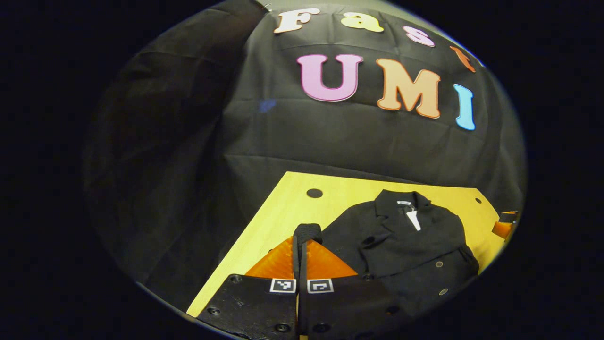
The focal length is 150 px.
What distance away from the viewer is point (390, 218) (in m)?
0.323

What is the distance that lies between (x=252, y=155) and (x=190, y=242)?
0.587 meters

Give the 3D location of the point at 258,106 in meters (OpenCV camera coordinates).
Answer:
(-0.227, -0.389, 0.686)

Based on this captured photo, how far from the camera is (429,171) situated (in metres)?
0.572

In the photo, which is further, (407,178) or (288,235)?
(407,178)

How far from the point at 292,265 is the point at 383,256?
0.799 feet

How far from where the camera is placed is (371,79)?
19.01 inches

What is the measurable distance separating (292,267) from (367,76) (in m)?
0.741

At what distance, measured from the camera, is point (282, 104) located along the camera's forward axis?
2.185 ft

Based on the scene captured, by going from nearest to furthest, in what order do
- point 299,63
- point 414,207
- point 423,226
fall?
point 423,226
point 414,207
point 299,63

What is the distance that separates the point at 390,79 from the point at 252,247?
2.663 ft

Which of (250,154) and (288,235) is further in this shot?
(250,154)

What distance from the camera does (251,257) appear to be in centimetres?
22.6

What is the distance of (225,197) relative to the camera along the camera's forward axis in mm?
742

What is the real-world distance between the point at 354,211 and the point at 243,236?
0.277m

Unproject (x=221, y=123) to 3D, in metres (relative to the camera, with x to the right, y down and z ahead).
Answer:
(-0.413, -0.285, 0.650)

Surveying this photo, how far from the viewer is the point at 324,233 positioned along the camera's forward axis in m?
0.295

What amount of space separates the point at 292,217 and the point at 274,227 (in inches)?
2.21

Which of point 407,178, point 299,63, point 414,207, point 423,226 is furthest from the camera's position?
point 407,178

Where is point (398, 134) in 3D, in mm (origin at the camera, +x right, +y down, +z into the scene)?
(442, -193, 562)

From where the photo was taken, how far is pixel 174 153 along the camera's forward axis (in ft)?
1.211

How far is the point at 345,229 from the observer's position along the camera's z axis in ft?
0.996

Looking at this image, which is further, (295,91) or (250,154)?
(250,154)
